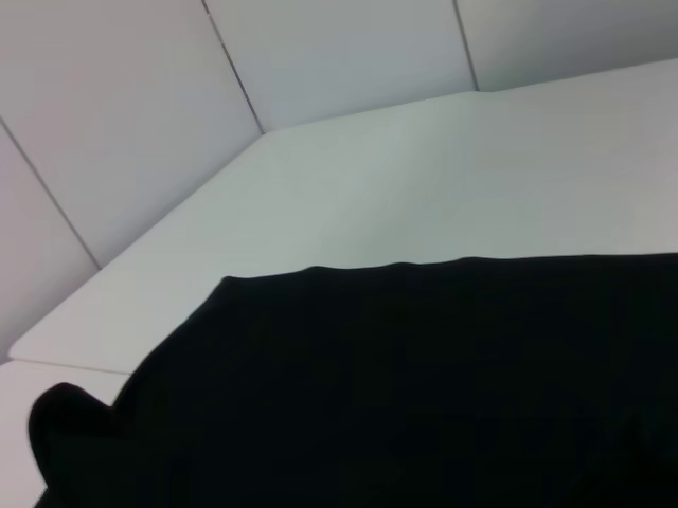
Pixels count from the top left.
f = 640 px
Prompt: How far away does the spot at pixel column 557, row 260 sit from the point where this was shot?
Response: 0.523 m

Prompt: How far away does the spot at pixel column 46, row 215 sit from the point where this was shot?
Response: 0.867 m

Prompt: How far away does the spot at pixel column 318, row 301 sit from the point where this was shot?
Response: 0.610 m

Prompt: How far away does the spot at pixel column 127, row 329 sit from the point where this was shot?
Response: 0.718 m

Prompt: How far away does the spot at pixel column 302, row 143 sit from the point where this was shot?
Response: 1.065 m

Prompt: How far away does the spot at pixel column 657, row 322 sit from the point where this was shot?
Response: 0.426 m

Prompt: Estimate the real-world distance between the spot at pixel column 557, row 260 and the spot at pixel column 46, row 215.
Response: 0.671 m

